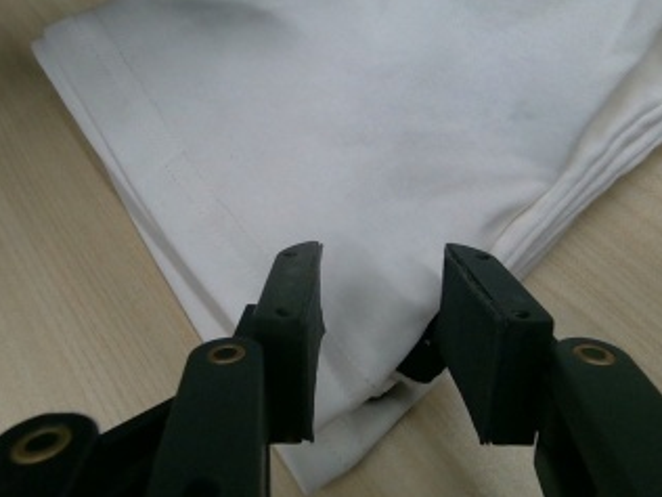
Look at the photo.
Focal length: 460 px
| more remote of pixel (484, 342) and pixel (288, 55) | pixel (288, 55) |
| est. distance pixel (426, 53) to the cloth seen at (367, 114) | 2.8 centimetres |
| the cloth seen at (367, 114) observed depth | 12.5 centimetres |
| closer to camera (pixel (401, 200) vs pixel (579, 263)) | pixel (401, 200) |
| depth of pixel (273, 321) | 7.0 centimetres |
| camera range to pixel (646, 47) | 12.8 centimetres |
